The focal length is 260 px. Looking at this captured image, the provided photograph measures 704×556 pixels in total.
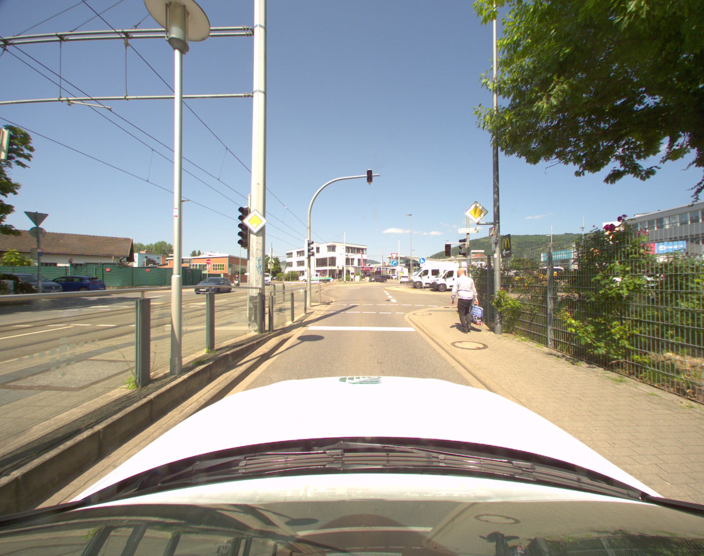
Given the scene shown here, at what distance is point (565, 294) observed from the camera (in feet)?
16.3

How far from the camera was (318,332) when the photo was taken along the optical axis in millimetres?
7107

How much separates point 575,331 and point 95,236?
56.3 metres

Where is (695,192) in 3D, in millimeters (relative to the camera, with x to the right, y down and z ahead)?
(6130, -1504, 4762)

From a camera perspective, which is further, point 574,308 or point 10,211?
point 10,211

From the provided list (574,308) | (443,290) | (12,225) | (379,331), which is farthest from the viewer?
(443,290)

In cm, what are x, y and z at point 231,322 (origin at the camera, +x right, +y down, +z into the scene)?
(-377, 139, 795)

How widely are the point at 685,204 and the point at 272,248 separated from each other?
32.4m

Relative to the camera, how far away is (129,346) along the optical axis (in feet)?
13.5

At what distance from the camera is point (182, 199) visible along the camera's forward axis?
3293mm

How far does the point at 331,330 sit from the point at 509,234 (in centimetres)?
1089

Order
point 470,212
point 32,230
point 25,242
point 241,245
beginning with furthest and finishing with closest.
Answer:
point 25,242 > point 32,230 > point 241,245 > point 470,212

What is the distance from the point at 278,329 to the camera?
6.64 m

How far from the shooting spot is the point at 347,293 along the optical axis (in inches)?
904

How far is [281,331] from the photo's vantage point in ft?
22.3

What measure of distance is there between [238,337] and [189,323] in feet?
10.2

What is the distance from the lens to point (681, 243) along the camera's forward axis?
302 cm

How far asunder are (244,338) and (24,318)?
9.83 meters

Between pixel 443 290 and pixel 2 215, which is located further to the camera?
pixel 443 290

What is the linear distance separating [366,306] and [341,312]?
244 centimetres

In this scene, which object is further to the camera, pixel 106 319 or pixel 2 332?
pixel 106 319

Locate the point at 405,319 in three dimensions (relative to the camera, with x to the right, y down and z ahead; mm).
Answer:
(1736, 1547, 9484)

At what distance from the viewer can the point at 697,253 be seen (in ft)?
9.52
